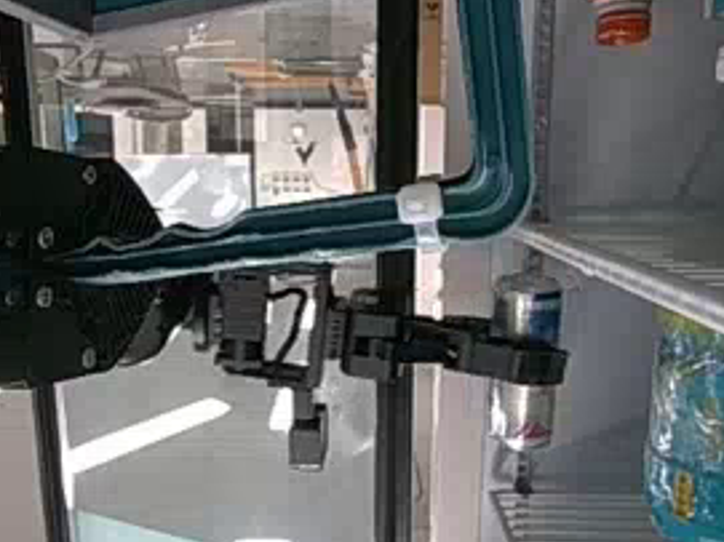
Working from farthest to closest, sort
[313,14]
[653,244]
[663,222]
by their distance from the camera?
[313,14] > [663,222] > [653,244]

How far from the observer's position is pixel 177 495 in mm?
766

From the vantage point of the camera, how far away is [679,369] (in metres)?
0.33

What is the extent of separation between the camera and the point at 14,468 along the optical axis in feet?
5.54

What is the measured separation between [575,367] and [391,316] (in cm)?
25.4

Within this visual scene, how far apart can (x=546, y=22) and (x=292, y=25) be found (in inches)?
11.28

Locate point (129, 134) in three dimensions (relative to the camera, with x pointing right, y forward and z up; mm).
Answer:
(-296, 725, 174)

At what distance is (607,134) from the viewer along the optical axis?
55.3cm

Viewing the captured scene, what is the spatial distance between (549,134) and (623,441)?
0.33 meters

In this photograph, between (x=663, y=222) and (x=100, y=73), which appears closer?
(x=663, y=222)

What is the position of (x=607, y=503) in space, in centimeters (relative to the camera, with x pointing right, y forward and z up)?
(25.4, 60.7, -24.1)

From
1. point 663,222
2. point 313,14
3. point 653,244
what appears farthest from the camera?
point 313,14

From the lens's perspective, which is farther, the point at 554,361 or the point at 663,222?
the point at 663,222

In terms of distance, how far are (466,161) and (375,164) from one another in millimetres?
101

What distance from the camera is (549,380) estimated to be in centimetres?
42.7

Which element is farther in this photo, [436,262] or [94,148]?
[94,148]

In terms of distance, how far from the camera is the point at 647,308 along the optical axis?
23.09 inches

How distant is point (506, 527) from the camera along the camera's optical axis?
53.5 cm

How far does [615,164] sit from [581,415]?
0.26m

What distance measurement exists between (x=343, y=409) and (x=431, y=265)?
0.20m

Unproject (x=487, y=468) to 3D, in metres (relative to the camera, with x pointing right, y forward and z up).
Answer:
(0.132, 0.618, -0.209)

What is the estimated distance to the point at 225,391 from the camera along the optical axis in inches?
28.34

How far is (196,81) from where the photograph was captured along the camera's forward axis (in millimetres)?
699
